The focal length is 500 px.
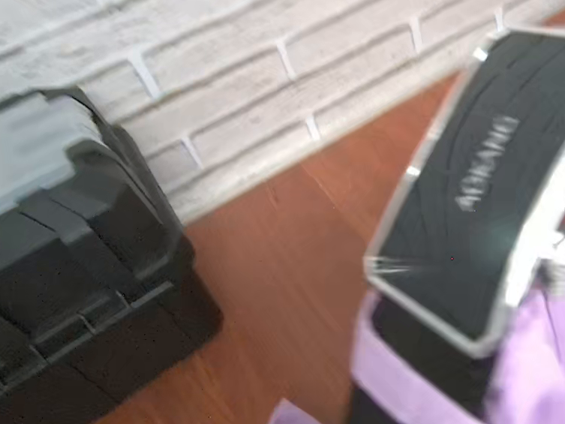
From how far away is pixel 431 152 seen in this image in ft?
0.42

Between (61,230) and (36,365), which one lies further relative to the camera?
(36,365)

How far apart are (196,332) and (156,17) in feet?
0.93

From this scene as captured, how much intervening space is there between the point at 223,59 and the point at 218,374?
304 mm

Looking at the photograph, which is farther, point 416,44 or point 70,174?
point 416,44

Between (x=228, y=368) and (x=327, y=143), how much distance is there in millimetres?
269

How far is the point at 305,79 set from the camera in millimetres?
626

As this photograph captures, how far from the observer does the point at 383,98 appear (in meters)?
0.66

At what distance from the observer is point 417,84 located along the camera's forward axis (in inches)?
25.08

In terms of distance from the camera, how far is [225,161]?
2.134ft

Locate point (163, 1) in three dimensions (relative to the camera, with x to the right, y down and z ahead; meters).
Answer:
(-0.104, -0.189, 0.532)

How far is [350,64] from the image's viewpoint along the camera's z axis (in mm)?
637

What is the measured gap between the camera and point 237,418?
436 millimetres

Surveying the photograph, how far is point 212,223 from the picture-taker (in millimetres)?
599

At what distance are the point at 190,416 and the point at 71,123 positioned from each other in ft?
0.76

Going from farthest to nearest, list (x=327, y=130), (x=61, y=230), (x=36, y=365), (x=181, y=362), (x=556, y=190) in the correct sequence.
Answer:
(x=327, y=130)
(x=181, y=362)
(x=36, y=365)
(x=61, y=230)
(x=556, y=190)

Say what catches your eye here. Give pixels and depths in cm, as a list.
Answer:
- belt (489, 184): 11.1 cm

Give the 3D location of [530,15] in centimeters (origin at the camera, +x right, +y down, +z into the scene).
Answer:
(37.2, -28.1, 69.0)
